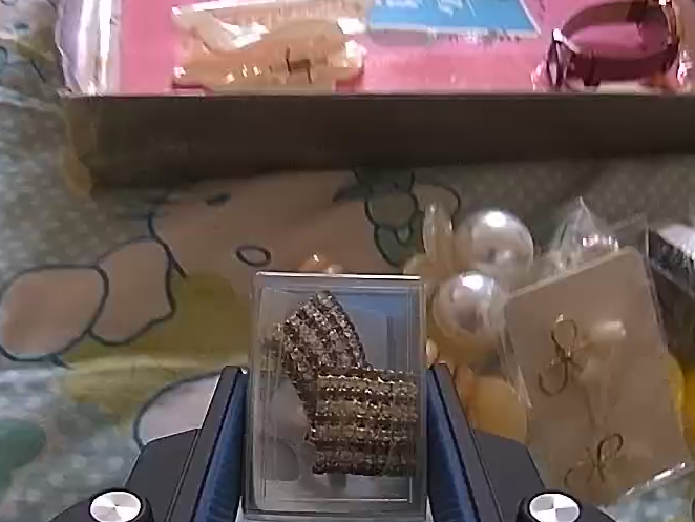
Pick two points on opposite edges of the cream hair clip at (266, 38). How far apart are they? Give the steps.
Actual span ≈ 6.1 cm
Opposite edges: (181, 40), (359, 37)
Span in the image = √((359 - 181)² + (40 - 37)²) = 178 px
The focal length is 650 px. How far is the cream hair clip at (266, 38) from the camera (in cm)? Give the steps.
Distance from the camera = focal length · actual span / span in the image = 650 · 6.1 / 178 = 22.3 cm
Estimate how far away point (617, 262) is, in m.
0.15
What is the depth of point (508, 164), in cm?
22.8
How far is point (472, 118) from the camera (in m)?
0.20
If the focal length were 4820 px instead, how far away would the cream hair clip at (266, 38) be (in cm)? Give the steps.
Distance from the camera = focal length · actual span / span in the image = 4820 · 6.1 / 178 = 165.2 cm
